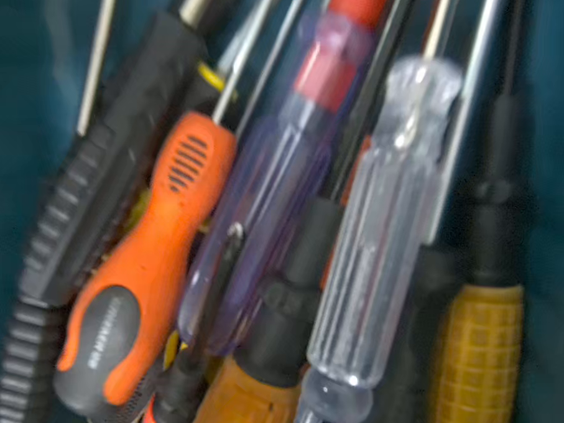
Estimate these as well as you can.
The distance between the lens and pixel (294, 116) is 0.101 metres.
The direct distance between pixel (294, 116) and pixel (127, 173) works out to 0.046 metres.
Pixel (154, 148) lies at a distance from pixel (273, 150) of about 0.034 metres.
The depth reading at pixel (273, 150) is 0.103 metres.
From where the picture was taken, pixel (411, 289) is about 0.092 metres away.
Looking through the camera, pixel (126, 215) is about 0.114 metres away.
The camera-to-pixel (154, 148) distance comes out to 0.113 metres.
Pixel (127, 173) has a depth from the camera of 0.110 metres.
